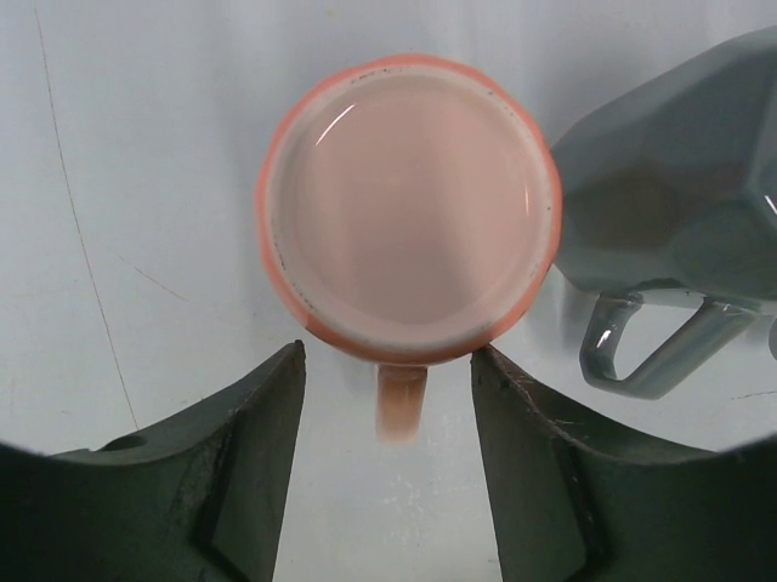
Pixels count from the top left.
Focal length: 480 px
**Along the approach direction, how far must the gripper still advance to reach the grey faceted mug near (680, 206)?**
1.1 cm.

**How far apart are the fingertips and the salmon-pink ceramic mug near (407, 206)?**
5.2 cm.

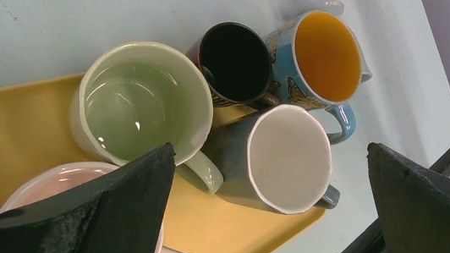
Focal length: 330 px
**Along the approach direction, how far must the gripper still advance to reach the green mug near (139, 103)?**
10.8 cm.

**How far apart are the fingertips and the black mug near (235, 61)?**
16.2 cm.

